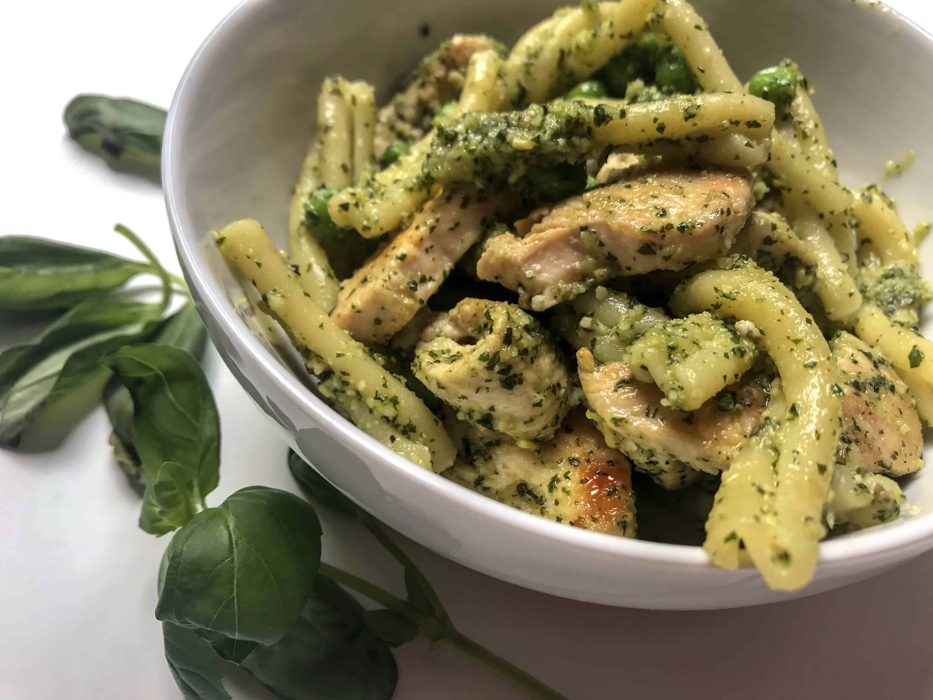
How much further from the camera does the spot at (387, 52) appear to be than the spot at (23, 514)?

~3.6 cm

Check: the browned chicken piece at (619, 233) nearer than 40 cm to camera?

yep

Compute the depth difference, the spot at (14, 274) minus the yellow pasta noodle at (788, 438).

~5.9 cm

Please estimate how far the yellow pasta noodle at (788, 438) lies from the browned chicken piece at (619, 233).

~4.1 cm

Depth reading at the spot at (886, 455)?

~16.3 cm

